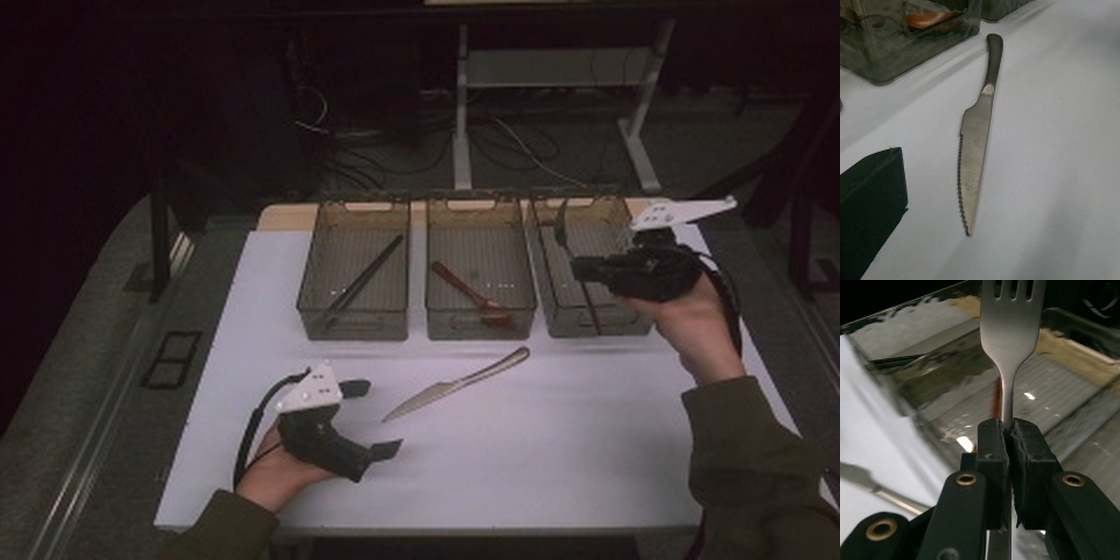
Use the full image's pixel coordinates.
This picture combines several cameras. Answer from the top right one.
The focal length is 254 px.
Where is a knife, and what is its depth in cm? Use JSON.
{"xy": [974, 152], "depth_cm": 17.1}
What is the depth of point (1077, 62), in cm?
28.3
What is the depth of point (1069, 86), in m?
0.25
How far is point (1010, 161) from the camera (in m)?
0.17
